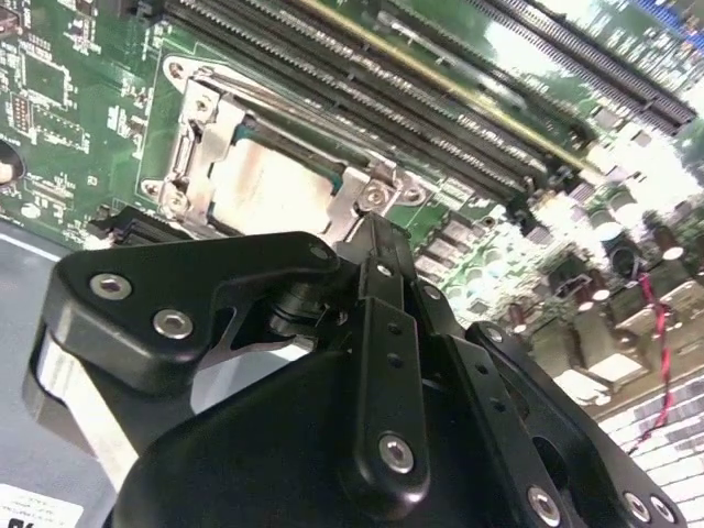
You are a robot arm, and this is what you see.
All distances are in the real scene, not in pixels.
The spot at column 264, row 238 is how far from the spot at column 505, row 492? roughly 7 centimetres
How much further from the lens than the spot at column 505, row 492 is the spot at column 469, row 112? roughly 8 centimetres
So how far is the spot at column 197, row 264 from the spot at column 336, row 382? roughly 4 centimetres
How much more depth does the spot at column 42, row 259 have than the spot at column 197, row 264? roughly 12 centimetres
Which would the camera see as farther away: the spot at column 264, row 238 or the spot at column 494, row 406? the spot at column 264, row 238
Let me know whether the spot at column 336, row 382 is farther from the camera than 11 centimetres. no
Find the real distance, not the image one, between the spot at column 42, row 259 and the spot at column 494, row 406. roughly 22 centimetres
